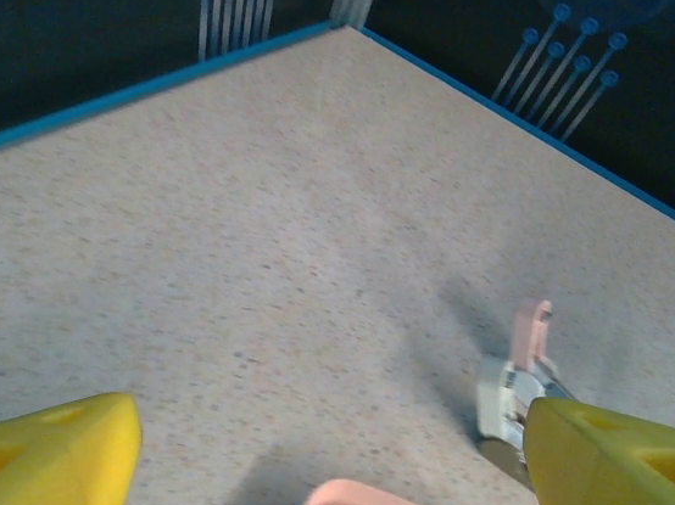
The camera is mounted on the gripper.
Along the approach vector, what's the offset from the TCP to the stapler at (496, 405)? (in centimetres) Approx. 13.8 cm.
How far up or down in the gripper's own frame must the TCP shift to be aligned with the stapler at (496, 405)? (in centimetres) It's 13.4 cm down.
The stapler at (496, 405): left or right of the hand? Right, judging by the image.
